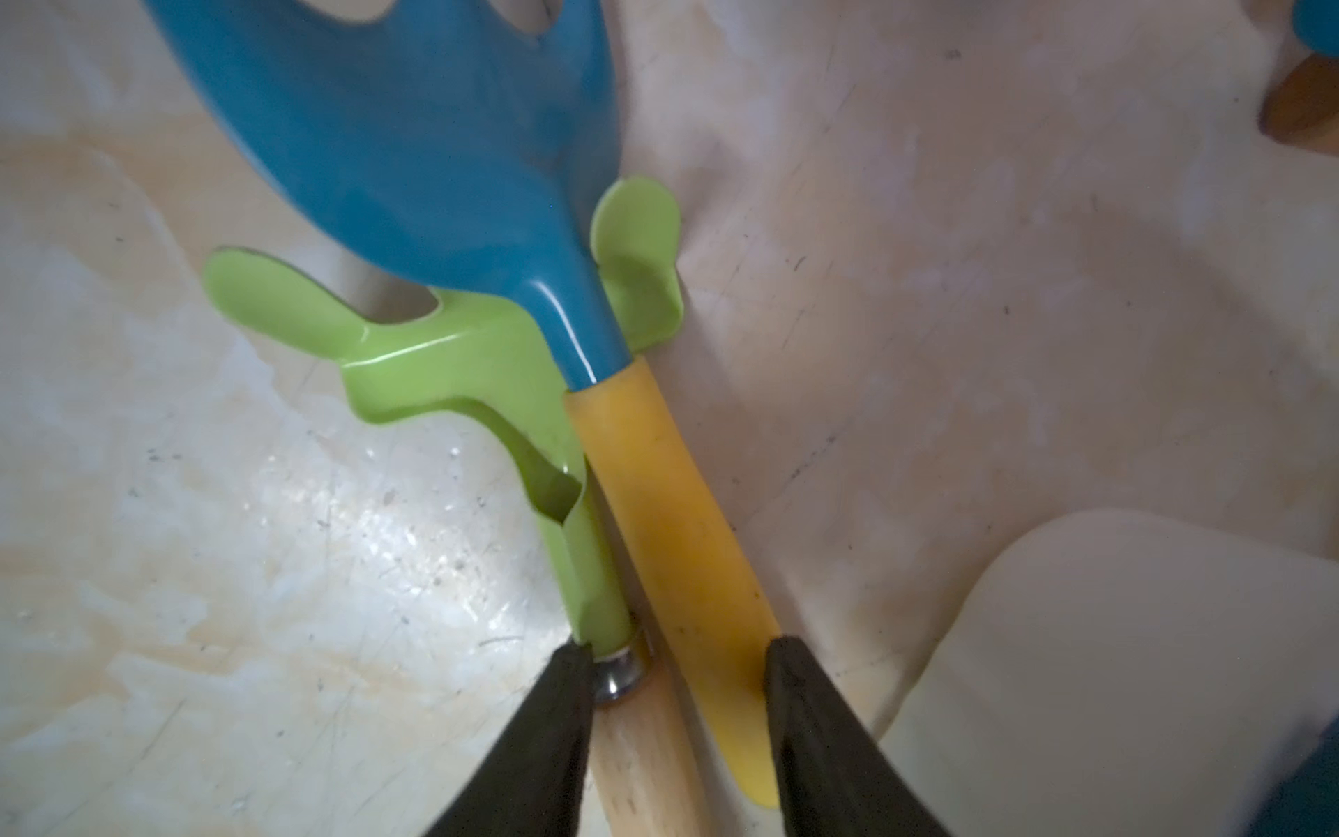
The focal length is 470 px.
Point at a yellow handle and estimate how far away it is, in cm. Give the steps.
Pixel: (699, 582)
Endpoints: (605, 380), (767, 730)
Span in pixels = √((767 - 605)² + (730 - 380)²) = 386 px
Real span ≈ 7.0 cm
Distance = focal length · real span / span in pixels = 470 · 7.0 / 386 = 8.5 cm
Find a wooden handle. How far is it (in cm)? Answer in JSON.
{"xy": [648, 780], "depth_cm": 10.1}
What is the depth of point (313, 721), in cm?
11.1
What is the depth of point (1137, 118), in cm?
11.8
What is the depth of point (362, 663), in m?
0.110
